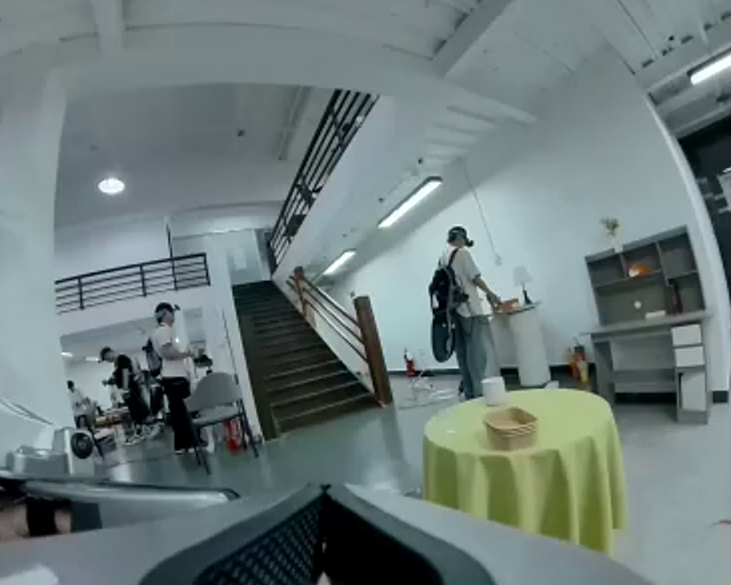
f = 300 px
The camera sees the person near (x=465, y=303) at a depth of 8.4 ft.
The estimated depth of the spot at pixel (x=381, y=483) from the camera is 4.8 ft.
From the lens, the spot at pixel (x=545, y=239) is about 8.6 ft away.
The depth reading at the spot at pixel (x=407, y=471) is 5.1 ft.
